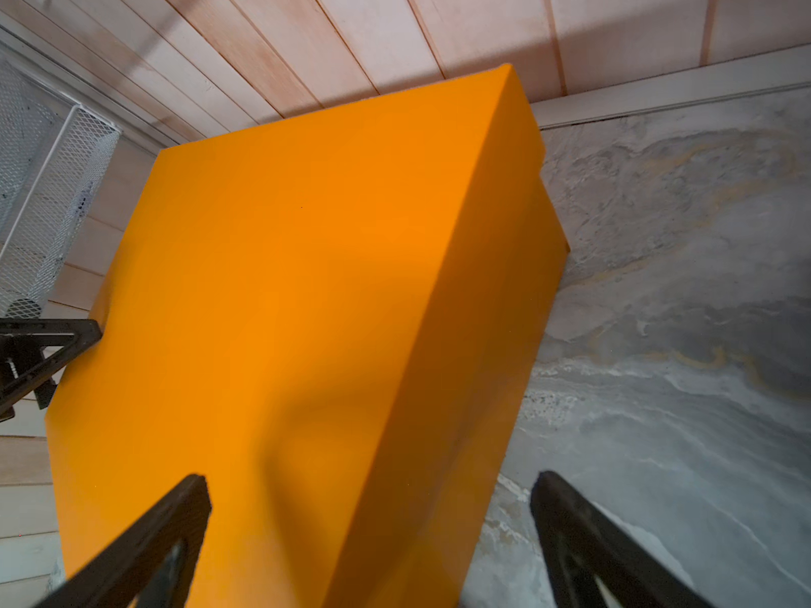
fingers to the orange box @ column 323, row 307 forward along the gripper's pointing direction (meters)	0.037
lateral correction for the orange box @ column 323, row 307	left
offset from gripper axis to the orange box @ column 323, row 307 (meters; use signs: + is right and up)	[-0.018, 0.035]
